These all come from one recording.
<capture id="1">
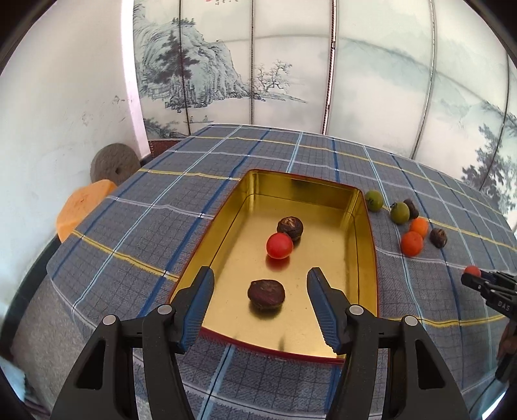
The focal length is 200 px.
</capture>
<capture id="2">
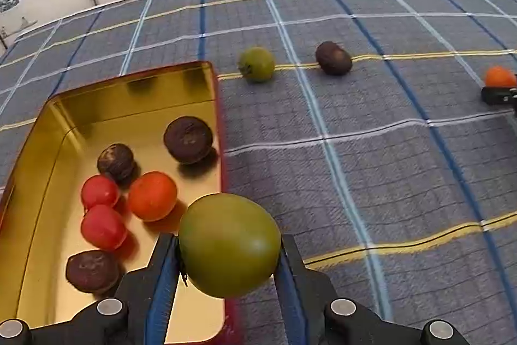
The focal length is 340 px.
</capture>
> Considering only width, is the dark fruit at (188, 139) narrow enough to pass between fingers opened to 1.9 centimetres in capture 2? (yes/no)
no
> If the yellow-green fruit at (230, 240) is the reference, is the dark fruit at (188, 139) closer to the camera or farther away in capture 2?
farther
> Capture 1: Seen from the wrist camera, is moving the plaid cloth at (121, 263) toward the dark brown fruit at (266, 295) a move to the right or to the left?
right
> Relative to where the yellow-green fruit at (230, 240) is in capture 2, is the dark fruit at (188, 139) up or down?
up
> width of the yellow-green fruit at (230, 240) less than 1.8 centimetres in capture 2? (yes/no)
no
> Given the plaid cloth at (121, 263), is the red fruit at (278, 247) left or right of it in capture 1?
right
